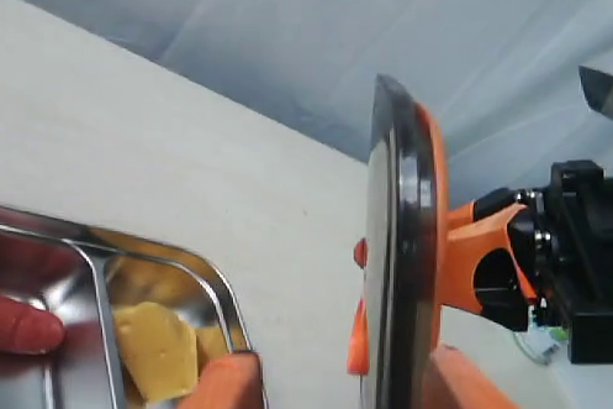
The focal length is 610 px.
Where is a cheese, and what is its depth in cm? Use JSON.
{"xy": [158, 347], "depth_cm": 36.7}
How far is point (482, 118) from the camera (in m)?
1.03
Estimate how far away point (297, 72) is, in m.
0.86
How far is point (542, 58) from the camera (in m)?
0.95
